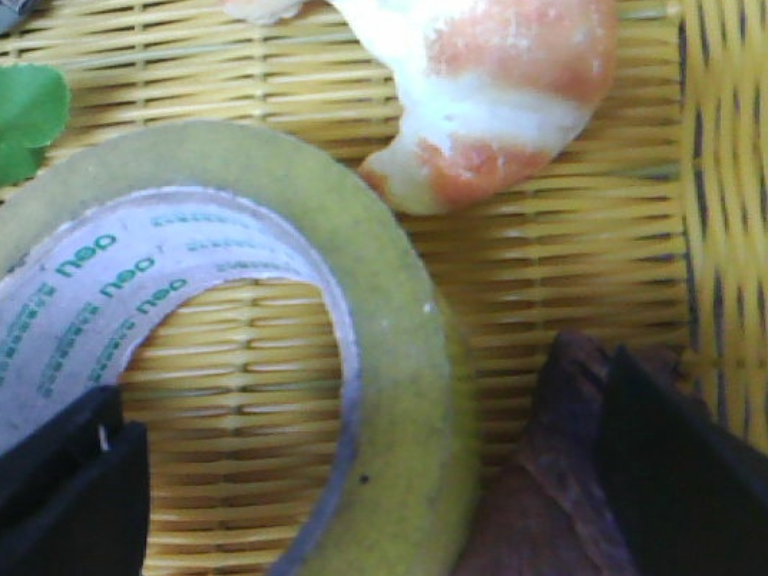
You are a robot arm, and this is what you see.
What's the lateral misalignment of the tape located at [169, 370] relative to the jaws?
Left by 52 mm
Which way should the end effector shift to line up with the croissant located at [443, 26], left or right?
Right
How far does the tape located at [169, 370] lie from the point of view of this shot?
Approximately 187 mm
How far is the croissant located at [443, 26] from the tool's pointing line, up or down, in the wrist camera image?
Up by 60 mm
Determine the axial distance between the fingertips and the croissant located at [443, 26].
Approximately 61 mm
